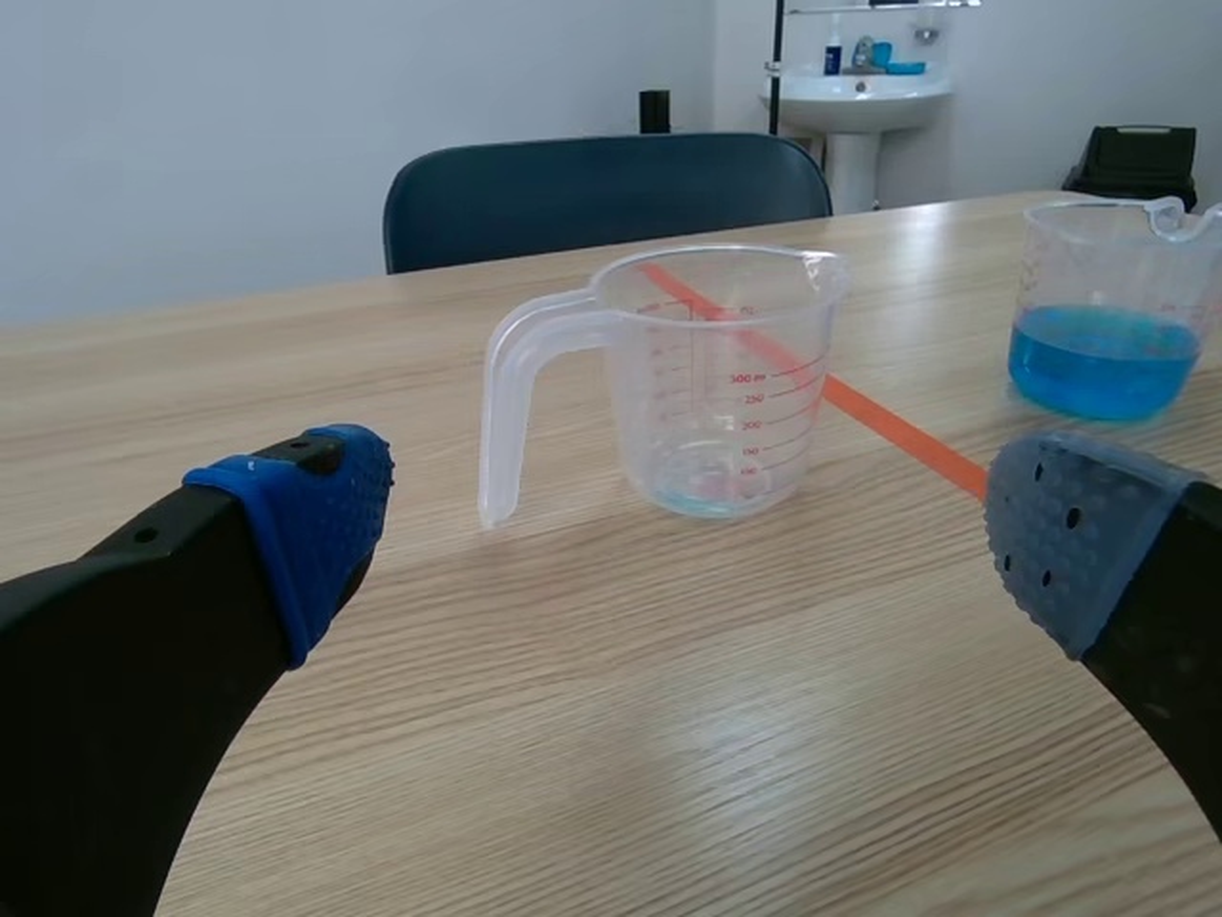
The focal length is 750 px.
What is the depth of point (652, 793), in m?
0.195
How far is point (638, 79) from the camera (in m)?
2.152
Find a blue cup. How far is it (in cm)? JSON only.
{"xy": [1119, 304], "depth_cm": 32.4}
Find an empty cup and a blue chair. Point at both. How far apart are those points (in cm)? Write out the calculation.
Empty cup: pixel (715, 383), depth ≈ 25.4 cm
Blue chair: pixel (602, 191), depth ≈ 74.6 cm
Difference in the image plane ≈ 25.3 cm
Depth difference = 74.6 - 25.4 = 49.2 cm
Straight-line distance = sqrt(difference in the image plane^2 + depth difference^2) = sqrt(25.3^2 + 49.2^2) = 55.3 cm
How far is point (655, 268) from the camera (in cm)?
30.4
